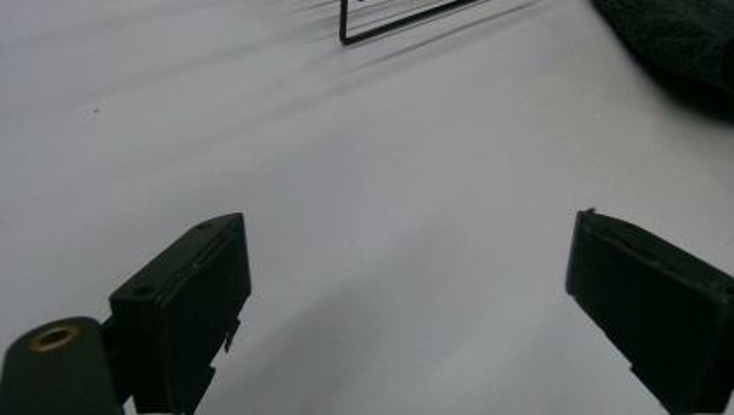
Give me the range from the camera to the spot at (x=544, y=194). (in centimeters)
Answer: 19.0 centimeters
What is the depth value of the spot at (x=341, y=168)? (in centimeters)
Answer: 18.4 centimeters
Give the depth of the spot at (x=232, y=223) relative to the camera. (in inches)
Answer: 3.4 inches
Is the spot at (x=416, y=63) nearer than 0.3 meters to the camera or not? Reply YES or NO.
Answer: YES
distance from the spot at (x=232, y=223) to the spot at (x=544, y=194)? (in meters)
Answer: 0.159 meters
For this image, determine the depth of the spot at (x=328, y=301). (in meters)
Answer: 0.144 meters
